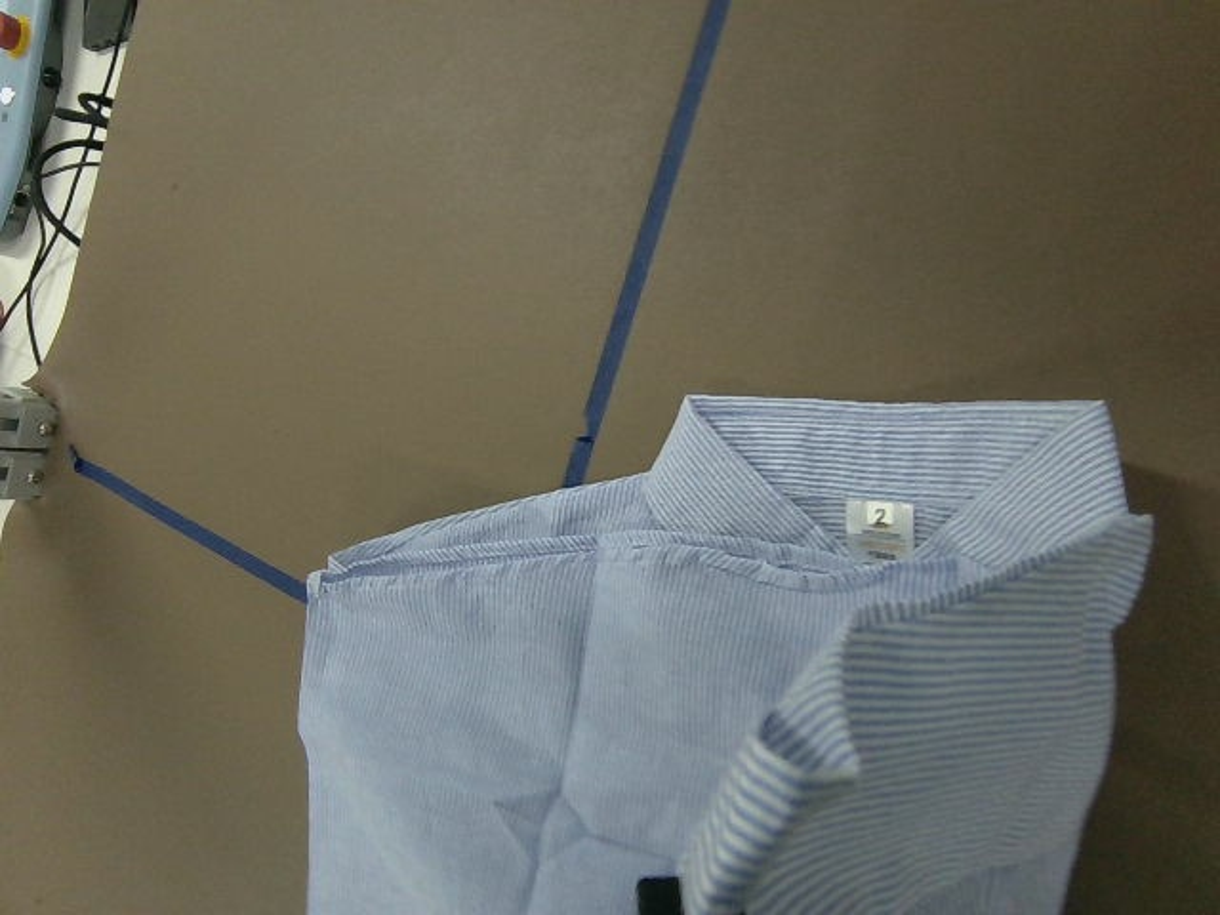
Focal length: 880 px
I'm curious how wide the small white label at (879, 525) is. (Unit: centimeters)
2 centimeters.

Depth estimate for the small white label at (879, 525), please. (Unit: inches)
13 inches.

